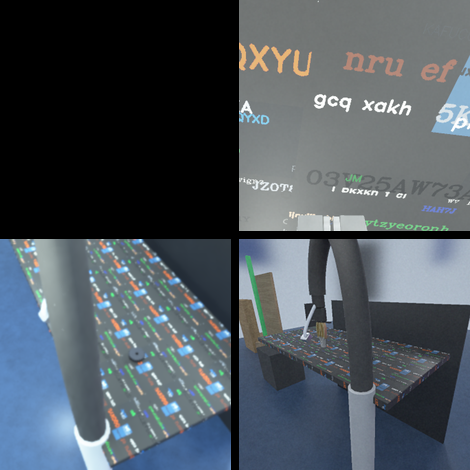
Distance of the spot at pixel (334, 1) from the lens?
It's 0.110 metres away.
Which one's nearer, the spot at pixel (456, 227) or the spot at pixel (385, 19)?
Looks like the spot at pixel (385, 19).
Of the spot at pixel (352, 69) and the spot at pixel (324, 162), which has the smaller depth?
That would be the spot at pixel (352, 69).
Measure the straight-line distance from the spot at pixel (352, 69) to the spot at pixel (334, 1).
roughly 0.028 metres
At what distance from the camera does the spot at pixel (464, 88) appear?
Maybe 0.138 metres.
